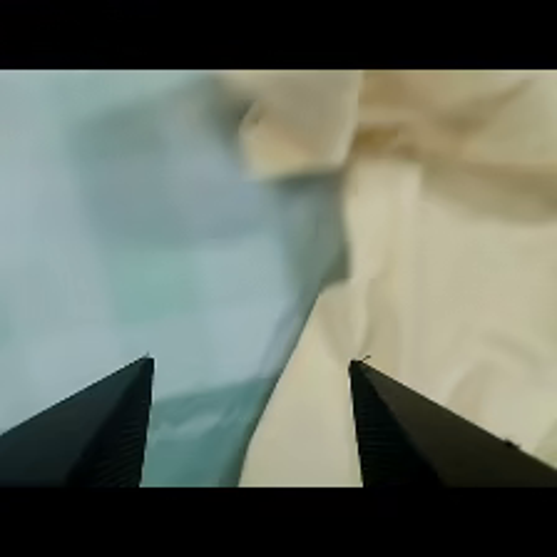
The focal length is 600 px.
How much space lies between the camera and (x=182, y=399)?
259 millimetres

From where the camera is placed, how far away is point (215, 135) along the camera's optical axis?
0.247m

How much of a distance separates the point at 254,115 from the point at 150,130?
0.044 meters

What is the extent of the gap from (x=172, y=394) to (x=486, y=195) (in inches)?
7.13

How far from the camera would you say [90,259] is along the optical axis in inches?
9.25

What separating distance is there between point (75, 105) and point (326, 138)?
10.5cm

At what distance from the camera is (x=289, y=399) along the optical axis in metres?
0.278

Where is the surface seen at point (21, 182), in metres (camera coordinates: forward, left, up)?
(0.222, 0.089, 0.039)

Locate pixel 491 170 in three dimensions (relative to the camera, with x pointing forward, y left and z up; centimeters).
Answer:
(29.6, -11.5, 5.9)

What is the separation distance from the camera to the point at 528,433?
34.0cm

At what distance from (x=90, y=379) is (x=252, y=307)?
0.244 feet

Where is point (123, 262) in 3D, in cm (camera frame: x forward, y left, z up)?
(24.0, 5.5, 1.0)

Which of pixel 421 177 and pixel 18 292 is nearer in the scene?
pixel 18 292

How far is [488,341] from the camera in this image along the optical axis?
0.316 m

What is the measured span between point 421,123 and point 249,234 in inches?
3.87

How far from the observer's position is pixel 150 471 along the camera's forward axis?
0.857 ft

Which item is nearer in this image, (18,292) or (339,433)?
(18,292)

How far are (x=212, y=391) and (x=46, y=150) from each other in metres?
0.121

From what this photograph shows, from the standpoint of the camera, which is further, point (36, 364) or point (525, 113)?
point (525, 113)

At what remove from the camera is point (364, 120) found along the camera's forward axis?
26.7 centimetres

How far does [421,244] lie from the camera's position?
11.40 inches
